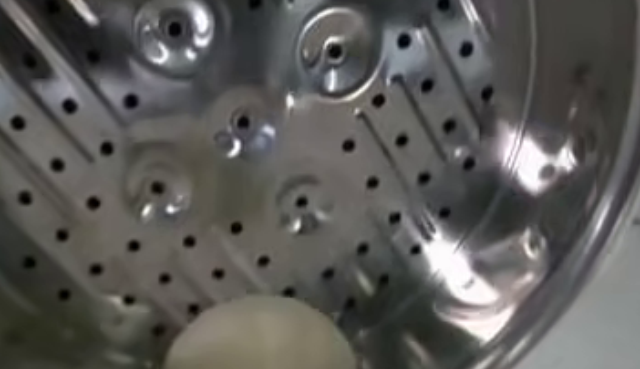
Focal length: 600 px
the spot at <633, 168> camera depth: 0.259 m
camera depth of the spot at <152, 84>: 0.264 m
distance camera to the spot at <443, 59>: 0.296 m
